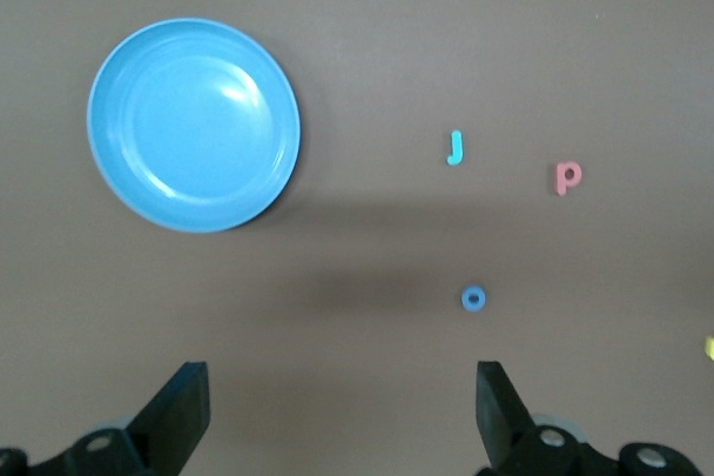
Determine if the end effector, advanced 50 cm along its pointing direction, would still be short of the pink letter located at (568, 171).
no
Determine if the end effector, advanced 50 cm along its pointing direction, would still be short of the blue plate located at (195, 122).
no
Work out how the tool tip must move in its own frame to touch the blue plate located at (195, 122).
left 16 cm, up 11 cm, forward 29 cm
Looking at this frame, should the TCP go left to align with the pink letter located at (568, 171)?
no
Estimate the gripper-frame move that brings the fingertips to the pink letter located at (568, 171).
right 21 cm, up 6 cm, forward 30 cm
